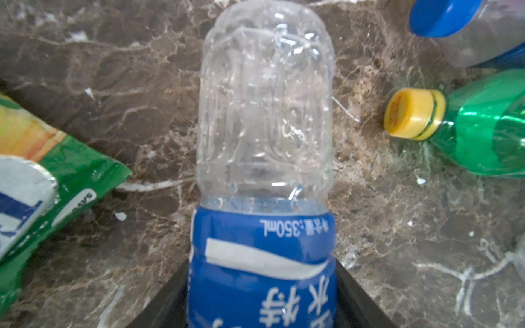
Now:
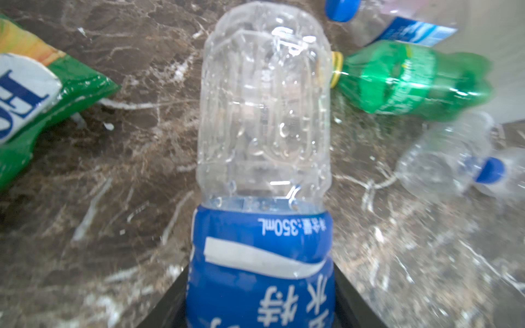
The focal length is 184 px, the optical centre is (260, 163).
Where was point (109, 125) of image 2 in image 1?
[120, 214]
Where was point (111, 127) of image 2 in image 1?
[124, 217]
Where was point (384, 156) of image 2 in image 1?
[490, 229]
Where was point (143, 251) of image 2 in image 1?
out of view
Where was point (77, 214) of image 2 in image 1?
out of view
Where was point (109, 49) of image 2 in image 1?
[121, 112]
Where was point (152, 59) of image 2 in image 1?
[172, 120]
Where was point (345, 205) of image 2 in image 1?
[429, 306]
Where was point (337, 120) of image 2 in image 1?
[420, 181]
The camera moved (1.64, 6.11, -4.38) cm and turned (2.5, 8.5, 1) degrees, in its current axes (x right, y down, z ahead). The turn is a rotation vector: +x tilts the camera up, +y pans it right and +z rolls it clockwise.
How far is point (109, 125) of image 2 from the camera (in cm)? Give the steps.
In image 1: (120, 214)
Lens distortion: small
Corrected for the turn = (120, 214) rotated by (-2.5, -8.5, -1) degrees = (70, 234)
Shift in y = 234 - 125 = 109 px
Pixels from centre = 234 - 163 = 71 px
Depth = (focal length * move down - pixels from centre * move ahead) / shift = (184 * 6.11 - 71 * (-4.38)) / 109 = (1124.24 - (-310.98)) / 109 = 1435.22 / 109 = 13.2 cm
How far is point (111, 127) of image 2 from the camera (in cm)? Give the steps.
In image 1: (124, 217)
Lens distortion: small
Corrected for the turn = (124, 217) rotated by (-2.5, -8.5, -1) degrees = (75, 237)
Shift in y = 237 - 127 = 110 px
Pixels from centre = 237 - 163 = 74 px
Depth = (focal length * move down - pixels from centre * move ahead) / shift = (184 * 6.11 - 74 * (-4.38)) / 110 = (1124.24 - (-324.12)) / 110 = 1448.36 / 110 = 13.2 cm
